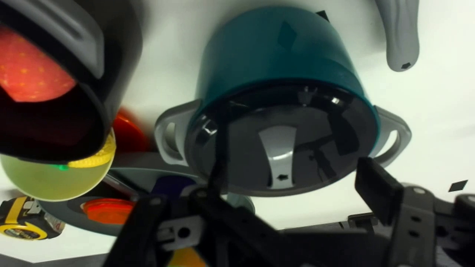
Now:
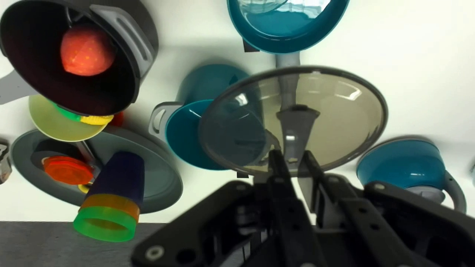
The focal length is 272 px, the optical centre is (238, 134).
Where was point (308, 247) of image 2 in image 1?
on the gripper
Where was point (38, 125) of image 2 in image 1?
[20, 188]
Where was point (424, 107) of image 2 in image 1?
out of view
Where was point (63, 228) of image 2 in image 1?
hidden
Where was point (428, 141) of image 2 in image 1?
out of view
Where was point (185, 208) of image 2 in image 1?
[265, 216]
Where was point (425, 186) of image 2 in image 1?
out of view
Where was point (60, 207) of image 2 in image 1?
hidden
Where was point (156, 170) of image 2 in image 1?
hidden
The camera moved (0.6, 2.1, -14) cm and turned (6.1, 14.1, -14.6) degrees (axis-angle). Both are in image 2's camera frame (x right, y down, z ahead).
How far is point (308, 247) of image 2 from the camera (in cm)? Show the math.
Match in image 1: it moves with the camera, so can't triangulate
Depth: about 7.8 cm
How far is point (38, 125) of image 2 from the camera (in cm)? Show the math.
Match in image 1: (20, 188)
Lens distortion: small
Corrected for the turn = (20, 188) rotated by (-6.1, -14.1, 14.6) degrees = (-141, 153)
Parallax in x = -141 - 38 = -179 px
Pixels from centre = -141 - 238 = -379 px
Depth = (focal length * move right - pixels from centre * move ahead) / parallax = (272 * 0.6 - (-379) * (-14)) / (-179) = (163.2 - 5306) / (-179) = -5142.8 / (-179) = 28.7 cm
